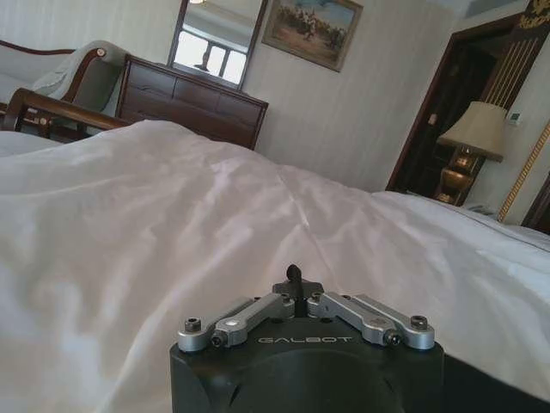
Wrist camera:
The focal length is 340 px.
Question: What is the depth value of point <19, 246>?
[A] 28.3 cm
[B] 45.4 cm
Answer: [A]

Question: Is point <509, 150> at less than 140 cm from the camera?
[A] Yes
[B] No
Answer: [B]

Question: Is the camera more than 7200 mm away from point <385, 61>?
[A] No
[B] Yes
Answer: [A]

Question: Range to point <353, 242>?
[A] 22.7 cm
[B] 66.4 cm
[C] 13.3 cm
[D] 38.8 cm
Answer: [B]

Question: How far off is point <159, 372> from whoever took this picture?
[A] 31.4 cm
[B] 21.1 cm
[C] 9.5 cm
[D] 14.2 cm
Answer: [B]

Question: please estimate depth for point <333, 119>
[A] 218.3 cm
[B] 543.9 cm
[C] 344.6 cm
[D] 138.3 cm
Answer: [C]

